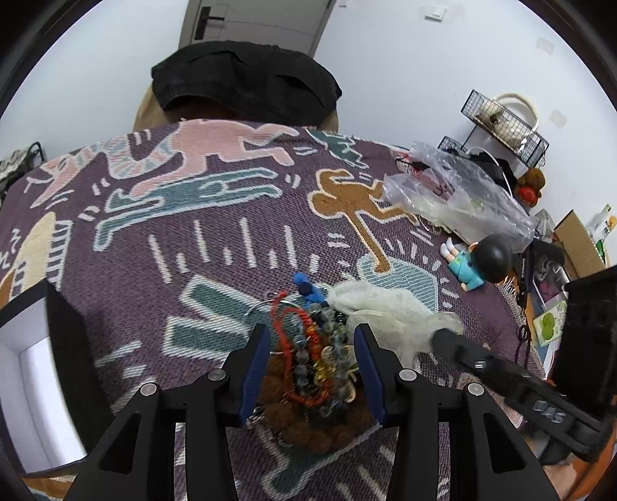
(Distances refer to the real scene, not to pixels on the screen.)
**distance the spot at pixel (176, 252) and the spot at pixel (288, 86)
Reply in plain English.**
0.482 meters or so.

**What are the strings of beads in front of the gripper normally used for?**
Wearing as jewellery

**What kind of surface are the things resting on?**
They are on a bed-like surface covered with a dark purple woven cloth with a pattern of colourful figures.

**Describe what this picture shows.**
A black and blue gripper reaches toward a pile of beaded jewellery and a pale sheer pouch on a patterned purple cloth, with a white-lined black box at the left and assorted small items at the right.

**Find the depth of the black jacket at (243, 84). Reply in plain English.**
It's about 0.412 meters away.

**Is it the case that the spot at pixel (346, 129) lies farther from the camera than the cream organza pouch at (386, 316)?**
yep

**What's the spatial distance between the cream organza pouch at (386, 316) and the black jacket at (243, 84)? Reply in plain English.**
Roughly 0.565 meters in a straight line.

